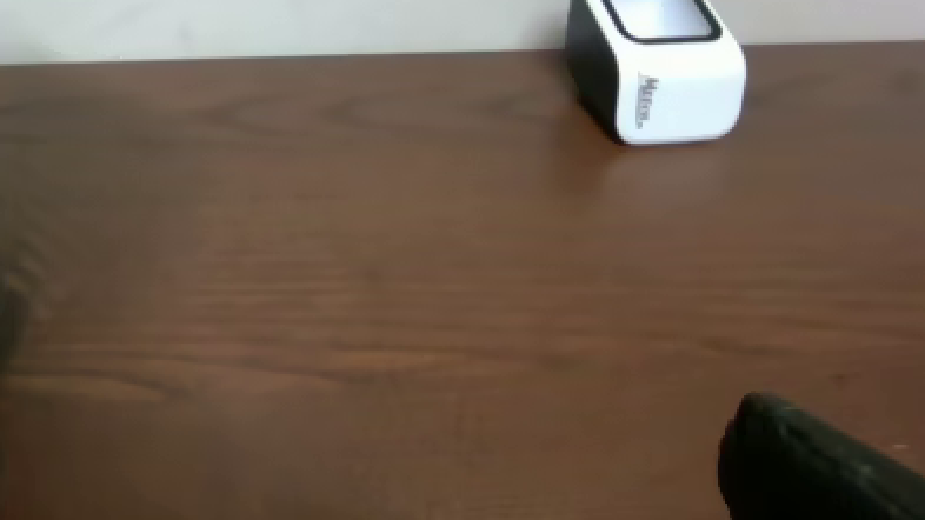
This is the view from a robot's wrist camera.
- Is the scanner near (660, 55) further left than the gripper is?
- No
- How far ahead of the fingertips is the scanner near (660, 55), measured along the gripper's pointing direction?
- 15 in
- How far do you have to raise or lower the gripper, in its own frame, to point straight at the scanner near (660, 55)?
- Down: 3 in
